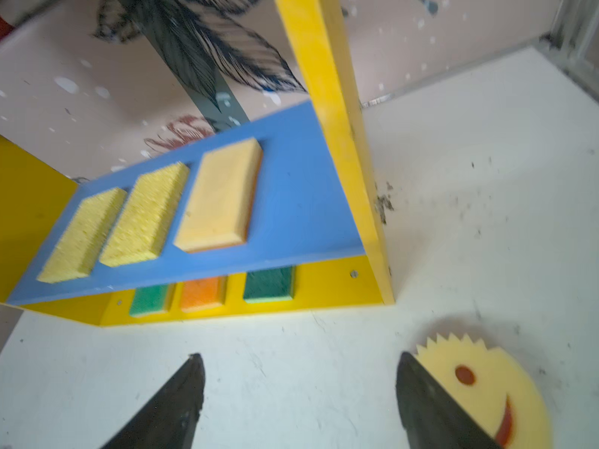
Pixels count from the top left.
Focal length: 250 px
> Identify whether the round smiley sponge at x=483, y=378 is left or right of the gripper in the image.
right
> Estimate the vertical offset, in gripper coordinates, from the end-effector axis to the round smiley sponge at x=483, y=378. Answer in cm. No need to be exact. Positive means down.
11
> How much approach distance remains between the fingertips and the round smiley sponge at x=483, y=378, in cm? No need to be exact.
7
